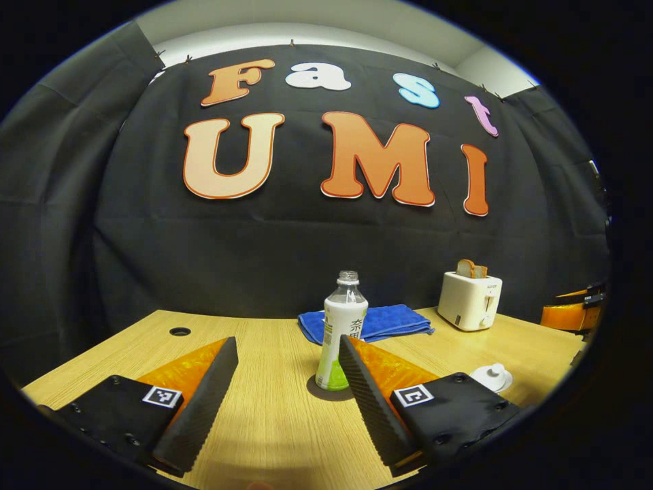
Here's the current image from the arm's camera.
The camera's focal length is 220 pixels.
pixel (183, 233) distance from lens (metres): 0.518
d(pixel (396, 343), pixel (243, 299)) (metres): 0.444
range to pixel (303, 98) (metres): 0.584
